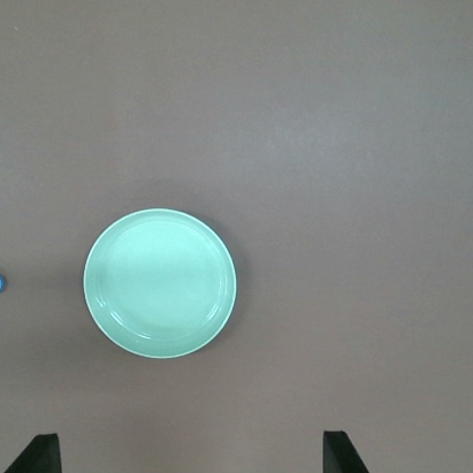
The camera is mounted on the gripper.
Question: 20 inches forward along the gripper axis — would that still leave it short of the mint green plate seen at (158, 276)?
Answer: no

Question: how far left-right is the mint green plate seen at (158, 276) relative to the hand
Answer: left by 7.0 centimetres

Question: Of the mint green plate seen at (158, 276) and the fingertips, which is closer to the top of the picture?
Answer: the mint green plate seen at (158, 276)

